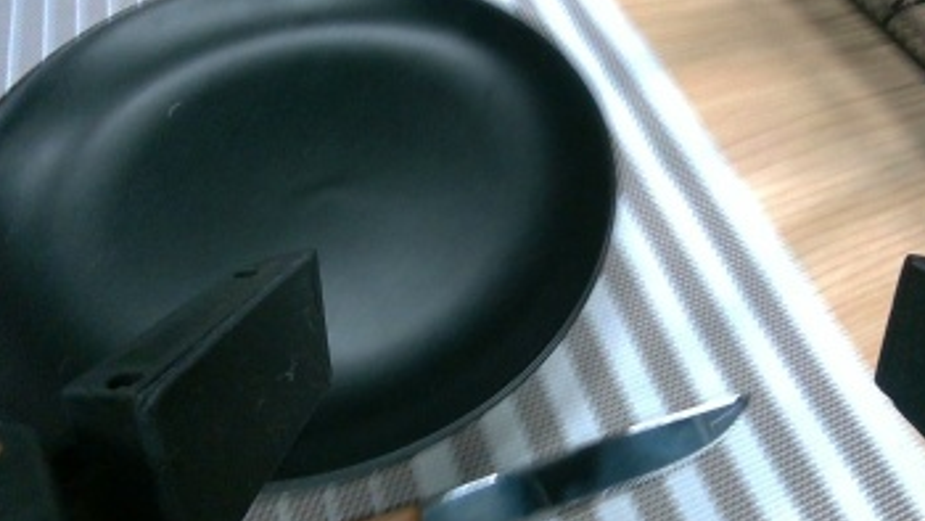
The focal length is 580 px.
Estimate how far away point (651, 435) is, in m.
0.18
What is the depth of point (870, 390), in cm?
18.9
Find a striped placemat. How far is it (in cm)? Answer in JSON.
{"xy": [815, 493], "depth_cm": 17.2}
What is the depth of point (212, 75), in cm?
22.9
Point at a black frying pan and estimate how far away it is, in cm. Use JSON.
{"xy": [334, 112], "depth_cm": 22.9}
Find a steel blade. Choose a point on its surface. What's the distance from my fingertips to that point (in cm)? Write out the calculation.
Where the fingertips would meet: at (598, 292), depth ≈ 11.4 cm
Steel blade: at (490, 506), depth ≈ 16.1 cm
Forward = object depth − fingertip depth = 16.1 − 11.4 = 4.7 cm
Right of the fingertips ≈ -2.6 cm
Down from the fingertips ≈ 6.3 cm
Total distance = √(forward² + right² + down²) = √(4.7² + (-2.6)² + 6.3²) = 8.3 cm
